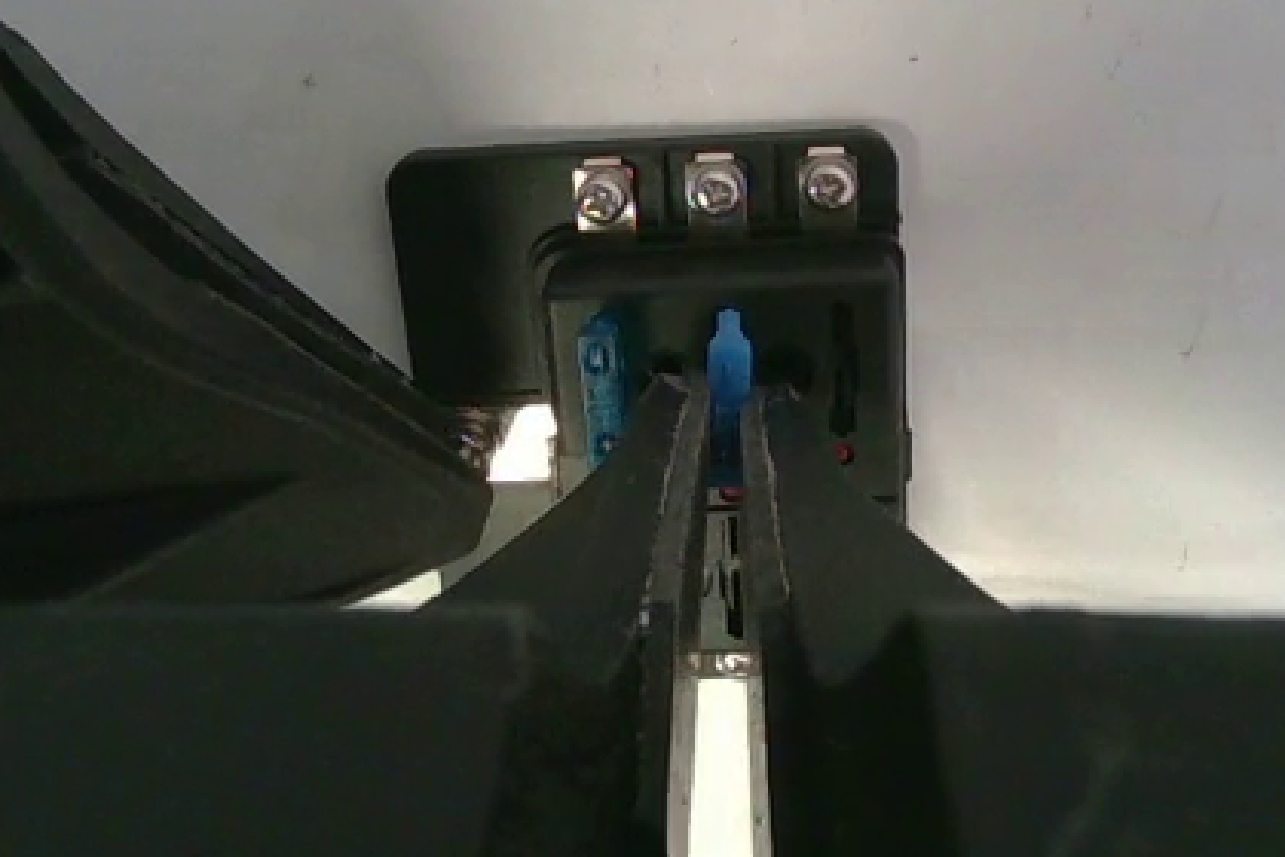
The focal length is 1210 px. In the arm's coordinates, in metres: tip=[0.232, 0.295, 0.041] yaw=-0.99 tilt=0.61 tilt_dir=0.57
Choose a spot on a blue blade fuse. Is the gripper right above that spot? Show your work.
Blue blade fuse: pixel (726, 347)
Spot straight below the gripper: (701, 394)
Gap right in the picture: about 0.003 m
Gap up in the picture: about 0.005 m
Picture right, in the arm's axes = (cos(yaw), sin(yaw)) = (cos(-0.99), sin(-0.99)) = (0.549, -0.836)
Picture up, in the arm's axes = (-sin(yaw), cos(yaw)) = (0.836, 0.549)
Move = gap right * picture right + gap up * picture up = 0.003 * (0.549, -0.836) + 0.005 * (0.836, 0.549) = (0.006, 0.000) m
Goal = tip + move = (0.232, 0.295) + (0.006, 0.000) = (0.238, 0.295) m
Distance to move = sqrt(0.006^2 + 0.000^2) = 0.006 m
Lined up (within 0.02 m)? 0.006 < 0.02, so yes
